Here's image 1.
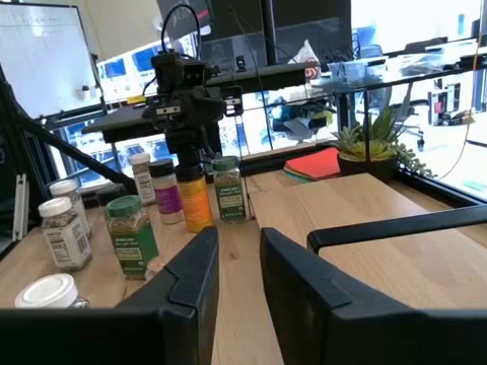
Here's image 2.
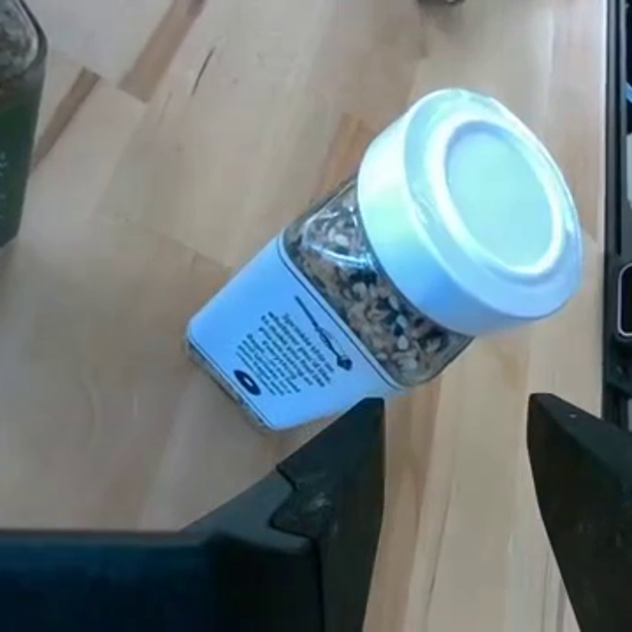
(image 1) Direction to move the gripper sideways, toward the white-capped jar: left.
